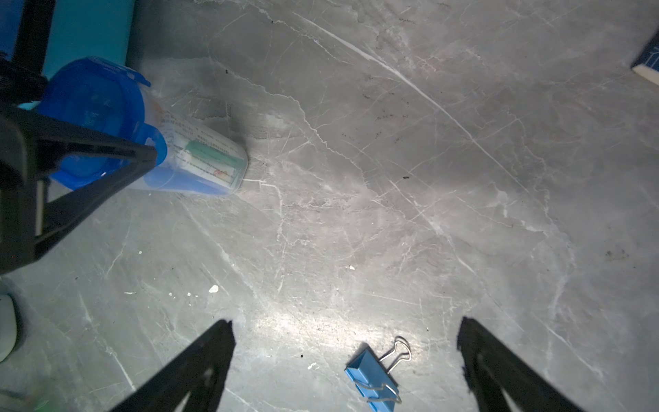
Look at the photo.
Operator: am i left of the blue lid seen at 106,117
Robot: Nope
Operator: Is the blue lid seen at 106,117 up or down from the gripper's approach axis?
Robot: Move the gripper up.
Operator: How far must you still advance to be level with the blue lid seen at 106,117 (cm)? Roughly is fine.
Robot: 10 cm from the fingertips.
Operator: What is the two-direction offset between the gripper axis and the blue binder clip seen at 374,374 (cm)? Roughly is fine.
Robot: It's 3 cm right and 17 cm down.
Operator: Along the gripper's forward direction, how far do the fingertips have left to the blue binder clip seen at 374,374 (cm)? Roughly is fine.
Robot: Approx. 7 cm.
